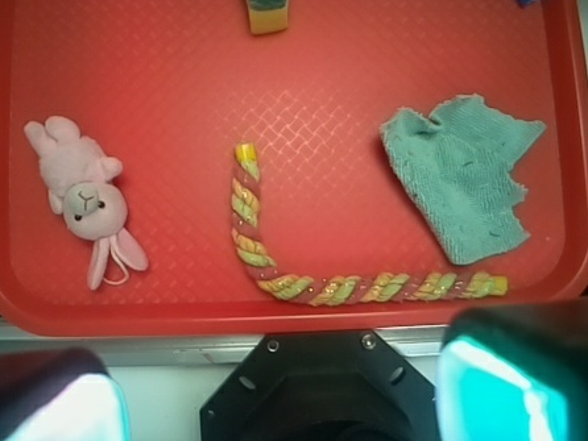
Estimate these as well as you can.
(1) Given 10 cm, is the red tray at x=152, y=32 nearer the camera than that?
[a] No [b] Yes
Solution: a
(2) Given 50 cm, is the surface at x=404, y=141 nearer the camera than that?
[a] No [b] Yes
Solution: b
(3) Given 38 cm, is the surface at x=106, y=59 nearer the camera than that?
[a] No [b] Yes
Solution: b
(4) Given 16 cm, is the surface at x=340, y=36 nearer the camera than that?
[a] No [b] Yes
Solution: a
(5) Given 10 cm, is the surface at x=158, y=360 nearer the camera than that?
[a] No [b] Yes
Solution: a
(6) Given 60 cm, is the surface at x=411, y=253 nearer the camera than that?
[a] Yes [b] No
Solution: a
